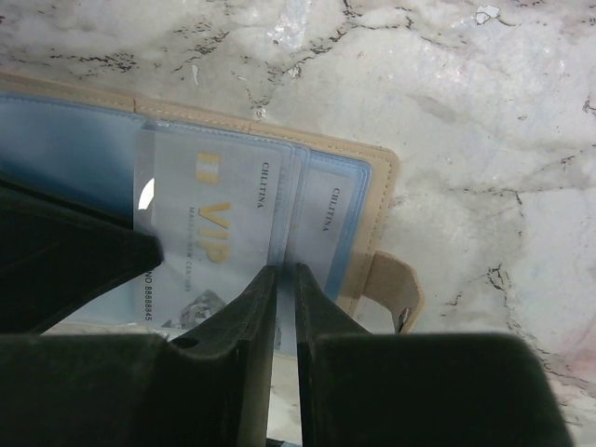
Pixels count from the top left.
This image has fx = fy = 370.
Prompt: Along the gripper's forward direction, how far do the fingertips have left to the pale VIP credit card seen at x=216, y=183, in centimeters? No need to be exact. Tell me briefly.
Response: Still 2 centimetres.

